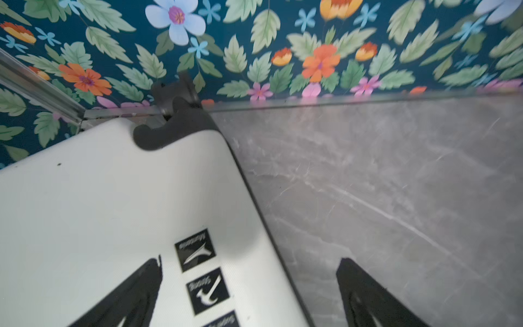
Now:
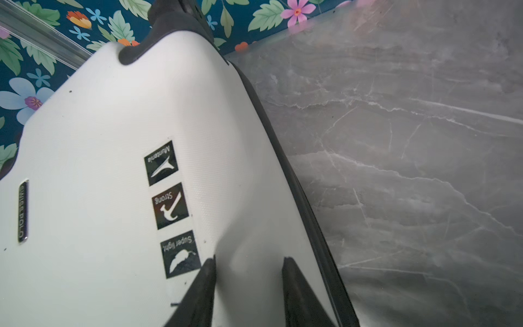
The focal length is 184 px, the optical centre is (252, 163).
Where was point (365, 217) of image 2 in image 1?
[298, 272]
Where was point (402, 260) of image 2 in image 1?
[320, 306]
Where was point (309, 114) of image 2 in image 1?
[263, 181]
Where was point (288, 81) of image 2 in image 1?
[248, 148]
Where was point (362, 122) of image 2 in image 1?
[300, 196]
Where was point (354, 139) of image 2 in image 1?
[294, 208]
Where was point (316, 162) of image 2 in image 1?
hidden
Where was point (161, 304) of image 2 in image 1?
out of view
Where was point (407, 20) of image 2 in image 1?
[330, 129]
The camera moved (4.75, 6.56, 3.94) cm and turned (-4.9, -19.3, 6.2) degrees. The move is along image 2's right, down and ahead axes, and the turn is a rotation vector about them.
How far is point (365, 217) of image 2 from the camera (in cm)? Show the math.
Same point in image 1: (298, 272)
Lens distortion: small, but non-square pixels can throw off triangulation
Depth by eye ≈ 23.0 cm
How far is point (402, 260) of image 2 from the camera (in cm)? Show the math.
Same point in image 1: (320, 306)
Lens distortion: small, but non-square pixels can throw off triangulation
Depth by eye ≈ 20.9 cm
